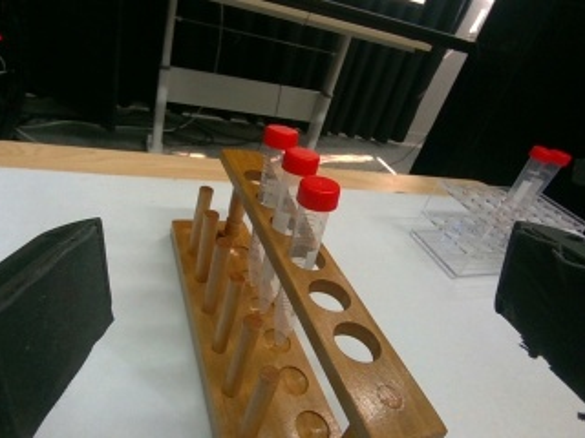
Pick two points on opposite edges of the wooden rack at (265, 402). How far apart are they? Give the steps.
Actual size ≈ 10.0 cm
Edges: (203, 380), (347, 284)
Size in pixels = sqrt((347 - 203)^2 + (380 - 284)^2) = 173 px
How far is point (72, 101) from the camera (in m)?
1.686
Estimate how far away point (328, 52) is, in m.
2.167
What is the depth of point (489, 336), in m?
0.345
